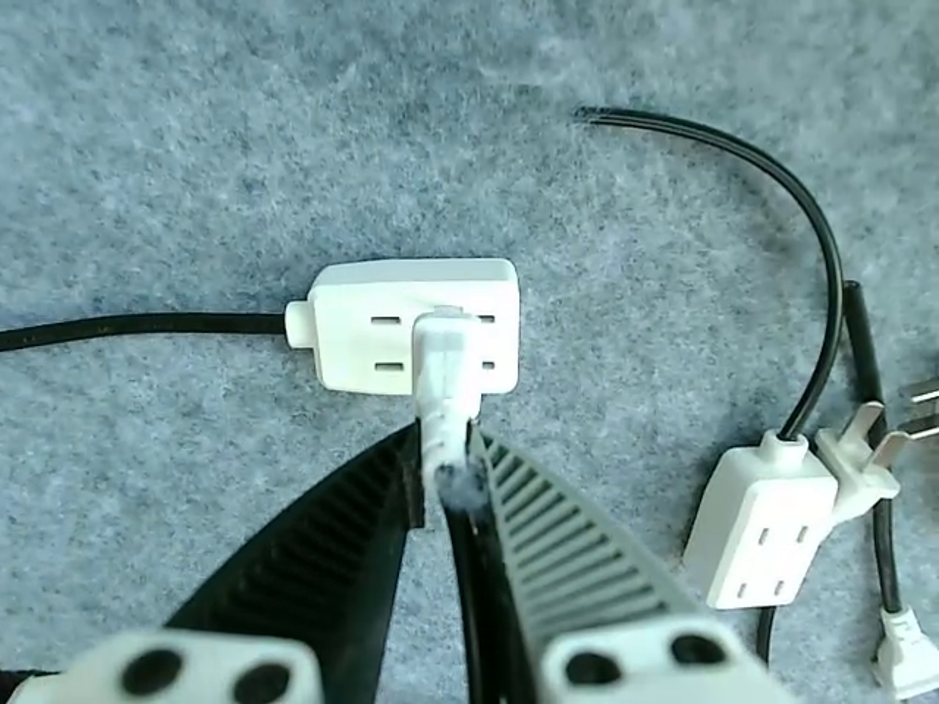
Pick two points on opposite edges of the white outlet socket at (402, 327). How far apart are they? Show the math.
True span: about 3.3 cm
Edges: (401, 261), (404, 395)
Apparent span = sqrt((404 - 401)^2 + (395 - 261)^2) = 134 px
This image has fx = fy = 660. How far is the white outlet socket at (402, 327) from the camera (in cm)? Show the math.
Distance = focal length * true span / apparent span = 660 * 3.3 / 134 = 16.3 cm
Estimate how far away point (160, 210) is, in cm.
15.9
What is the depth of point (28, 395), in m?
0.179
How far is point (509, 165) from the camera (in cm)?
15.8
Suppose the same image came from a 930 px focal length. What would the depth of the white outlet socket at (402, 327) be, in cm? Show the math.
Distance = focal length * true span / apparent span = 930 * 3.3 / 134 = 22.9 cm
